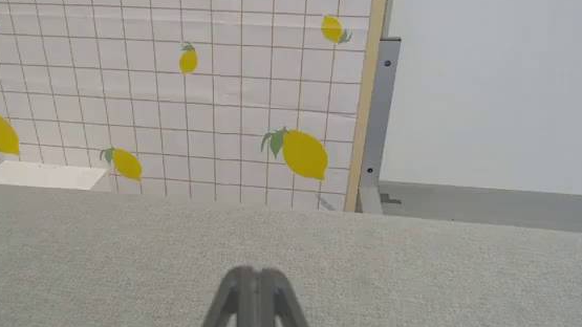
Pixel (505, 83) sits 40.8 inches from the camera.
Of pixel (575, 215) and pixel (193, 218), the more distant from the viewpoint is pixel (575, 215).
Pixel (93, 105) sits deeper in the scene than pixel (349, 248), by 21.3 inches.
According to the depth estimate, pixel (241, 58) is 34.0 inches from the camera.
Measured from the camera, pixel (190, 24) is 33.2 inches away.
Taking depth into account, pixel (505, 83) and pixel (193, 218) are 32.3 inches apart.
